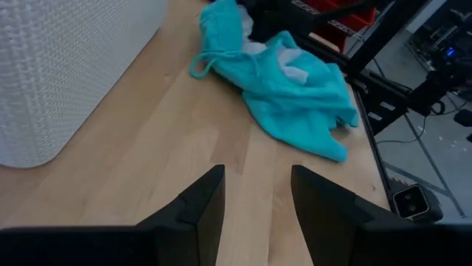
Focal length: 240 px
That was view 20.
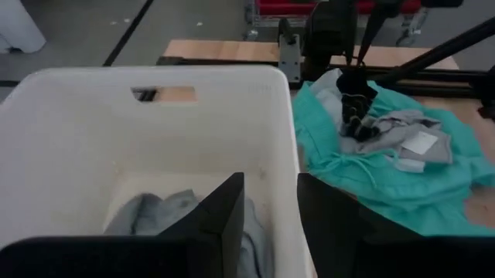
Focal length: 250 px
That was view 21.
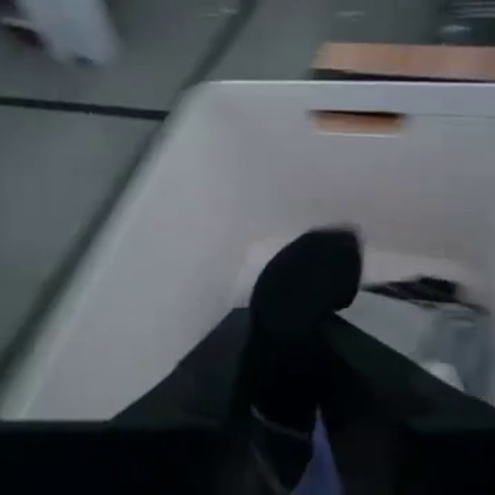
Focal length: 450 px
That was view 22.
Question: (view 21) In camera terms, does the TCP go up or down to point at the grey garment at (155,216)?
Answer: down

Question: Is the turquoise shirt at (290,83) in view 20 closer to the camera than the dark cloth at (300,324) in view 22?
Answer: no

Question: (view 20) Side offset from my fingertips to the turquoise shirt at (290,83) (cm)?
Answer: right: 6.6 centimeters

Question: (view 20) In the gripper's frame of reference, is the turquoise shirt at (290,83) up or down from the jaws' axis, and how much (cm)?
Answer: up: 0.7 centimeters

